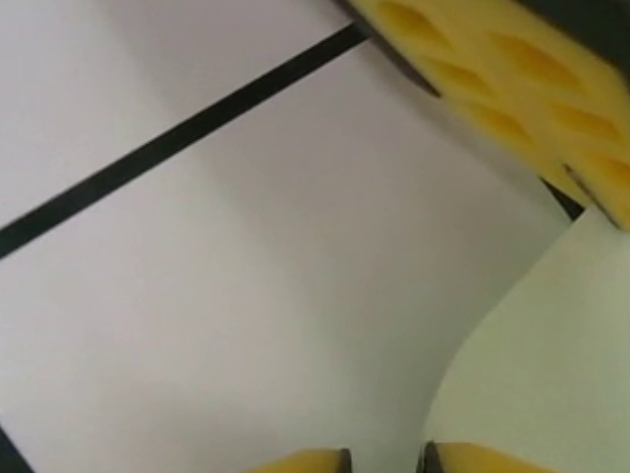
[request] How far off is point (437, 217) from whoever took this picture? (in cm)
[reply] 13.8 centimetres.
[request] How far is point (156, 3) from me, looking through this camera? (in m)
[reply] 0.132 metres.
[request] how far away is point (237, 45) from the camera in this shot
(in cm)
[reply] 13.4 centimetres.
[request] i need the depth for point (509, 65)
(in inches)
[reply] 3.2 inches.
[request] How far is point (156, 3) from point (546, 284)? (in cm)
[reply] 8.2 centimetres.
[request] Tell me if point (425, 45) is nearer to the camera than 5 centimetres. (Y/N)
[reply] N.
